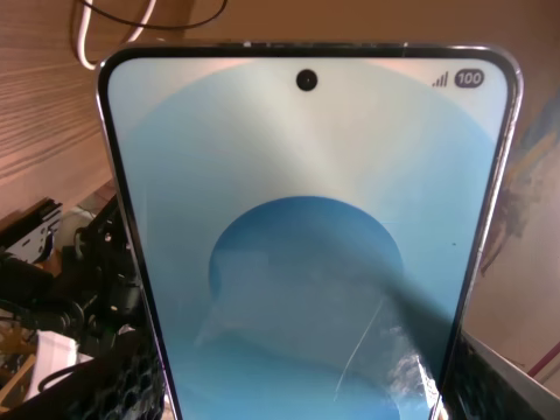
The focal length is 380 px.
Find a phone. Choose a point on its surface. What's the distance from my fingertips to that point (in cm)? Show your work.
Where the fingertips would meet: pixel (302, 344), depth ≈ 9.5 cm
Phone: pixel (309, 155), depth ≈ 6.8 cm
Ahead = object depth - fingertip depth = 6.8 - 9.5 = -2.7 cm
Right of the fingertips ≈ 0.2 cm
Down from the fingertips ≈ -4.4 cm
Distance = sqrt(ahead^2 + right^2 + down^2) = sqrt((-2.7)^2 + 0.2^2 + (-4.4)^2) = 5.2 cm
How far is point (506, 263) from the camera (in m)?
2.578
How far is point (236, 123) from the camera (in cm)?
6.6
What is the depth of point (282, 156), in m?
0.068
